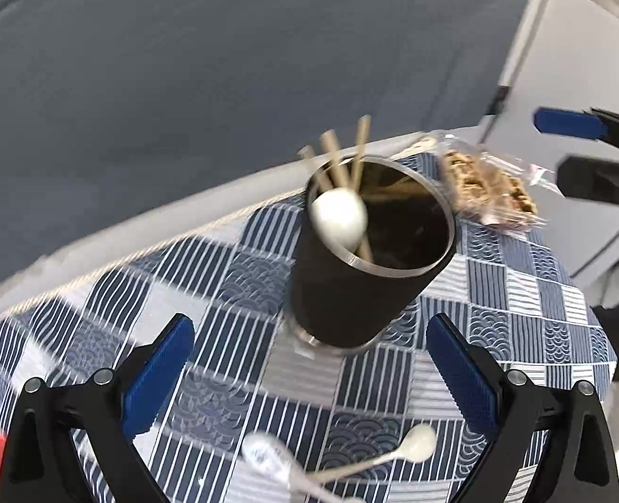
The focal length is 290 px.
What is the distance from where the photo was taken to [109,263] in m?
0.302

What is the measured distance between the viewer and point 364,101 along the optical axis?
14.88 inches

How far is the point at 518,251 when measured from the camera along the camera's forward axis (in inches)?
15.34

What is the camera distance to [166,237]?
1.091ft

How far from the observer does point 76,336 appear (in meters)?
0.243

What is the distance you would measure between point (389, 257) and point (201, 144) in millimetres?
242

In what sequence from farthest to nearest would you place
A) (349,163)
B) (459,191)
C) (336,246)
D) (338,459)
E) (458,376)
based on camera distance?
(459,191) > (338,459) > (349,163) > (336,246) > (458,376)

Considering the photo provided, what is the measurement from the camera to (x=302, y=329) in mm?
282

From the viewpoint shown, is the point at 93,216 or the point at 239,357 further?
the point at 93,216

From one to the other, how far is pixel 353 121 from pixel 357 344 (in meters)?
0.315

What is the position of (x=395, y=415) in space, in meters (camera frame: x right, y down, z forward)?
(0.087, 0.167, 0.251)

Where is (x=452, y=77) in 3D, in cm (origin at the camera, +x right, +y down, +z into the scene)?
(26.3, -31.2, 41.2)

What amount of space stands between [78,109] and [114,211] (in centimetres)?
14.8

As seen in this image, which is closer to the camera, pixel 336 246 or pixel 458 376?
pixel 458 376

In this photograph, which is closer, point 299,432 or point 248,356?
point 299,432

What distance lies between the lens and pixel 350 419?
0.809 ft

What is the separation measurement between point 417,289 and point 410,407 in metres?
0.164

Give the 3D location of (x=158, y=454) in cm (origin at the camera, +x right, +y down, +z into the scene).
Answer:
(-14.3, 19.7, 20.0)

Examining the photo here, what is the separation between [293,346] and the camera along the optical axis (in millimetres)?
282

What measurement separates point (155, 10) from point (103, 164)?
6.80 inches

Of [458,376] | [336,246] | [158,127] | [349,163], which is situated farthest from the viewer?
[158,127]

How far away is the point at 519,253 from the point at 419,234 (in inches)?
12.25

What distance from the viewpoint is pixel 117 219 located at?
1.044 feet
